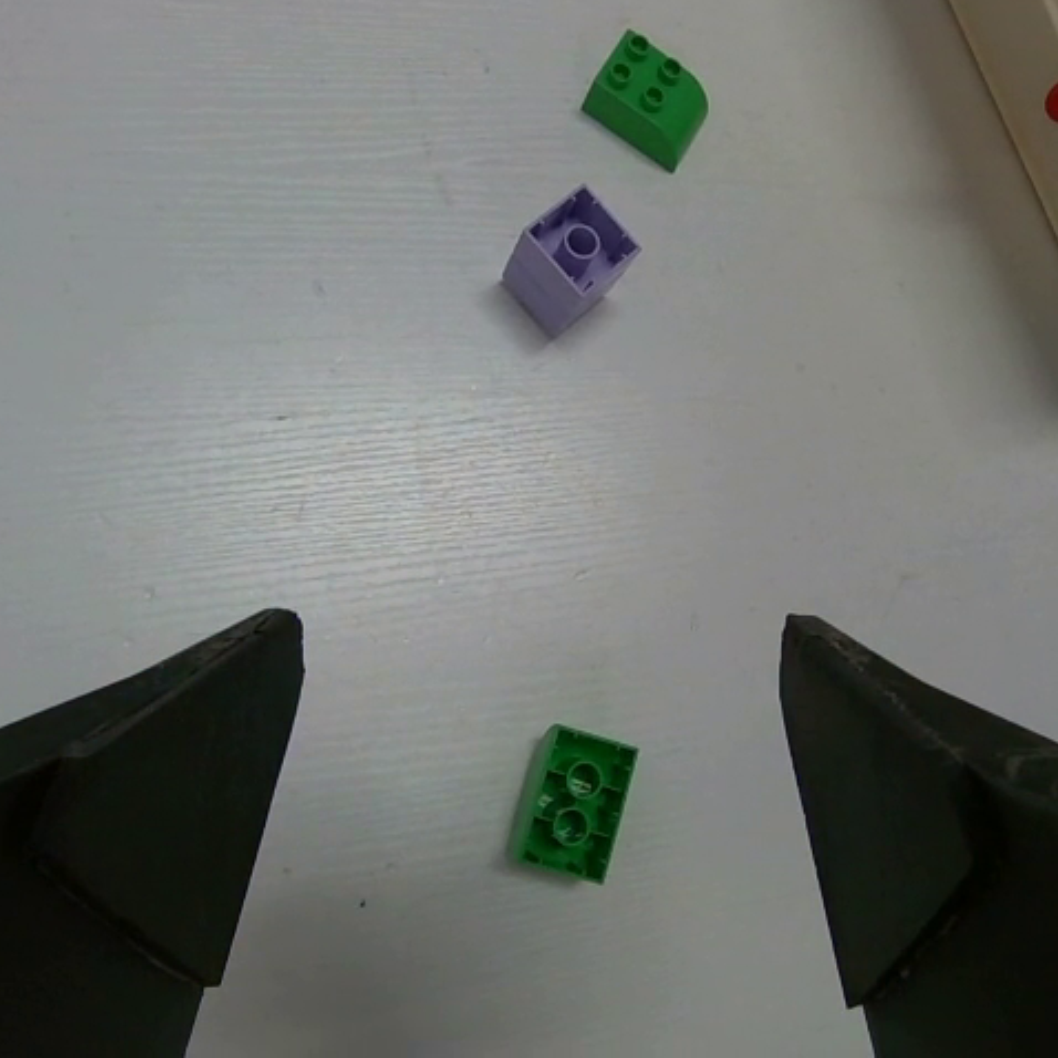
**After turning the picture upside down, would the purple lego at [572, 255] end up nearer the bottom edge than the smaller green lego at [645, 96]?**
no

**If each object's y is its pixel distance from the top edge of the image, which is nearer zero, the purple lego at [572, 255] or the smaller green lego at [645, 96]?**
the smaller green lego

